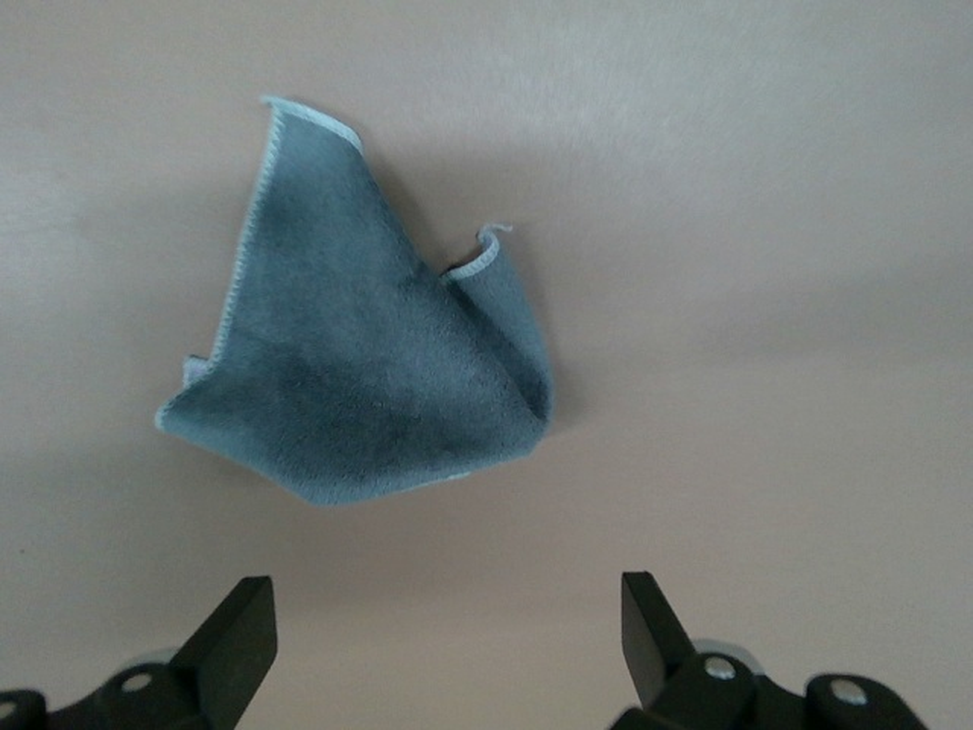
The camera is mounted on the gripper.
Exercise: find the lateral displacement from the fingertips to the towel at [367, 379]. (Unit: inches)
Left: 2.1 inches
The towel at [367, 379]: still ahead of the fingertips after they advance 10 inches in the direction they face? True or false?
False
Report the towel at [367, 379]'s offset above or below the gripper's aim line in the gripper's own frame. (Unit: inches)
Up: 1.4 inches
